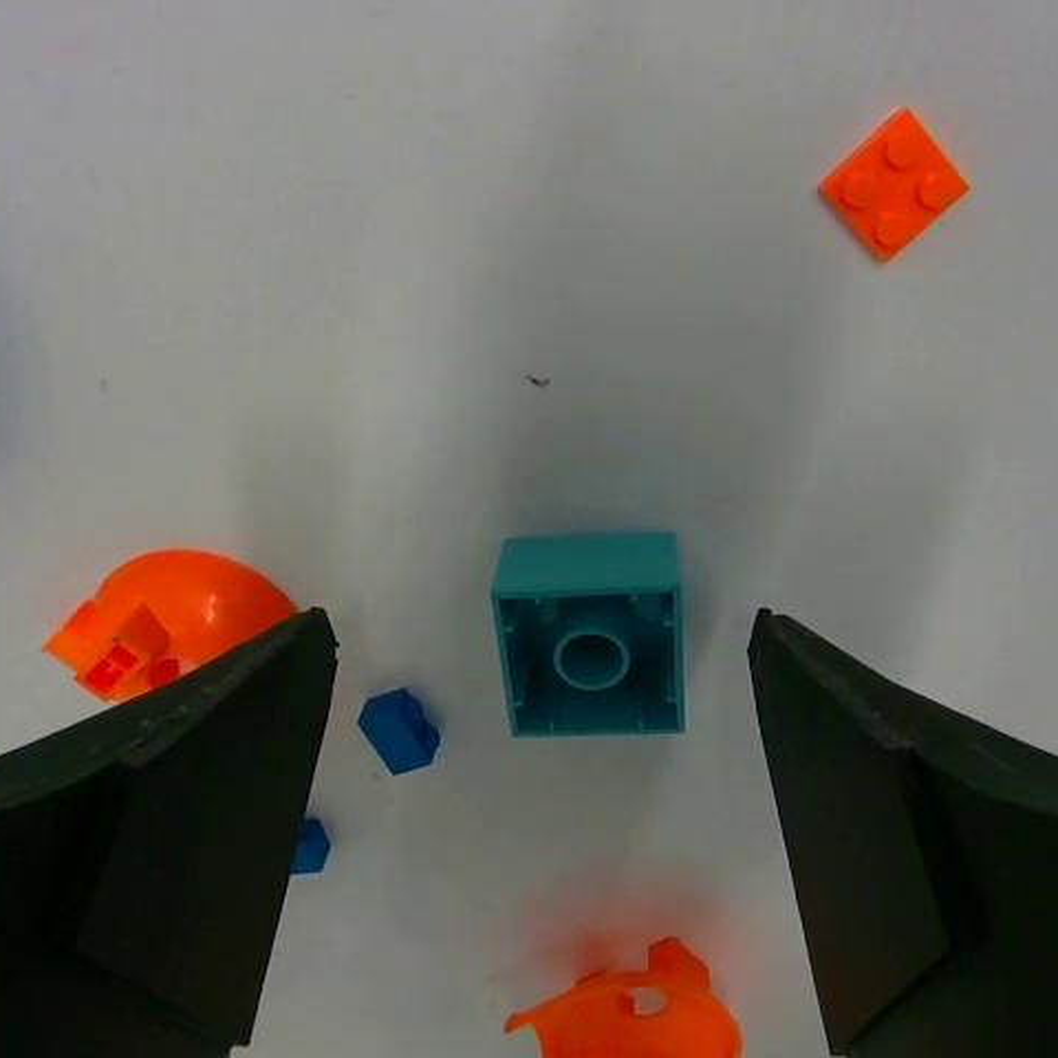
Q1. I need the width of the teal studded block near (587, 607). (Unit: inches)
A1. about 1.2 inches

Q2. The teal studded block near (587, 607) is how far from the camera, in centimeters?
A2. about 14.8 centimeters

